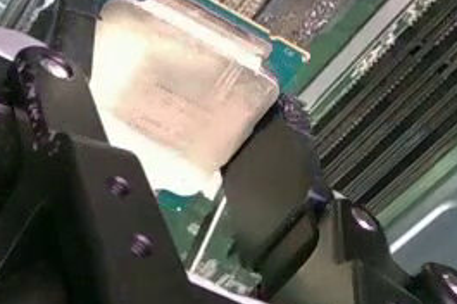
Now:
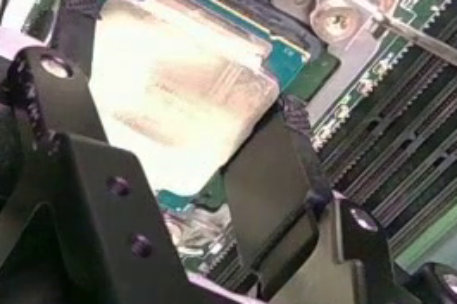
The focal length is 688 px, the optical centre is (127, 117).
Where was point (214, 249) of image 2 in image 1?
hidden
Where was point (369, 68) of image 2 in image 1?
out of view
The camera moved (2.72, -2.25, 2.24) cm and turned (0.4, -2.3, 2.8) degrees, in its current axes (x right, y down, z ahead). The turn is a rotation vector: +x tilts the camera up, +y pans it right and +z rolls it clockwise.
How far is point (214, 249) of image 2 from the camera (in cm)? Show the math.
Same point in image 1: hidden, so can't triangulate
Depth by eye ≈ 18.5 cm
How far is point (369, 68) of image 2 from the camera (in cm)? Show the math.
Same point in image 1: out of view, so can't triangulate
Depth by eye ≈ 15.3 cm
